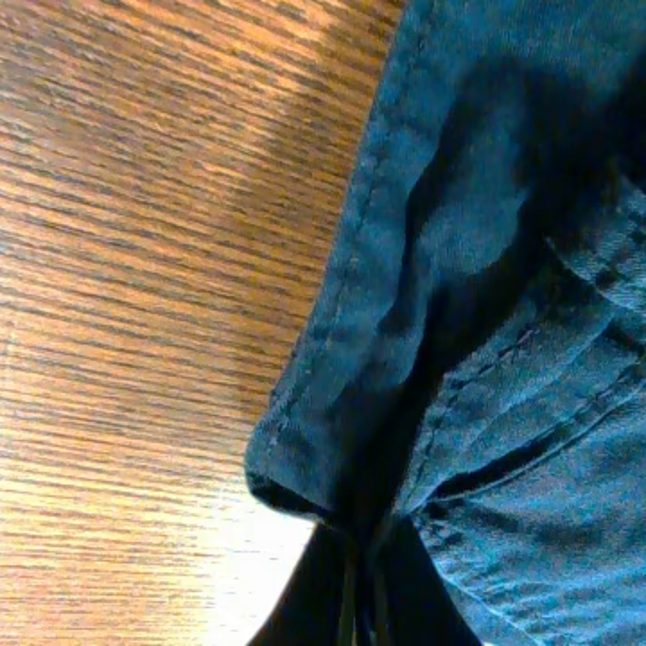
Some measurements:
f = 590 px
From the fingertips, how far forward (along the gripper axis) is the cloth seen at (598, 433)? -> Roughly 0.7 cm.
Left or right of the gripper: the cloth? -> Right.
